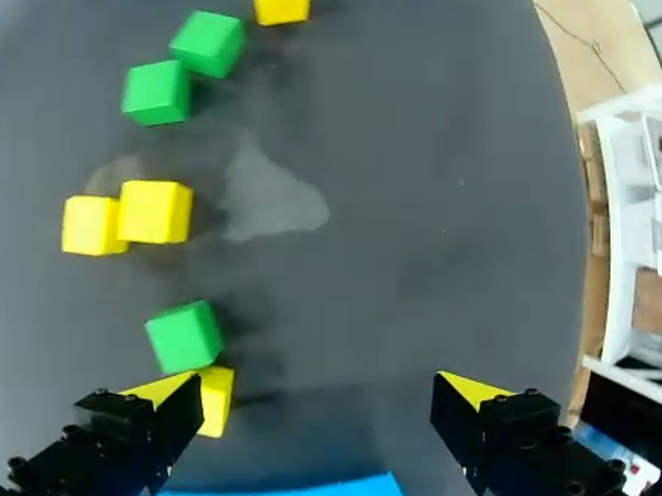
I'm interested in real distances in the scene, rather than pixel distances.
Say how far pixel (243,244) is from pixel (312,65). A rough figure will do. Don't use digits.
twelve centimetres
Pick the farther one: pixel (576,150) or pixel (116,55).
pixel (576,150)
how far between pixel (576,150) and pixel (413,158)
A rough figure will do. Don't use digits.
fifteen centimetres
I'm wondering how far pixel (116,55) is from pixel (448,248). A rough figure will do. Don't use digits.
twenty-six centimetres
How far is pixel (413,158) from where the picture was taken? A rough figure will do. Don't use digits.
eighteen centimetres
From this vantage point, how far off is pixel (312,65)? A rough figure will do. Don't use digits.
seventeen centimetres
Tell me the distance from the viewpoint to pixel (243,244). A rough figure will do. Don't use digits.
seventeen centimetres
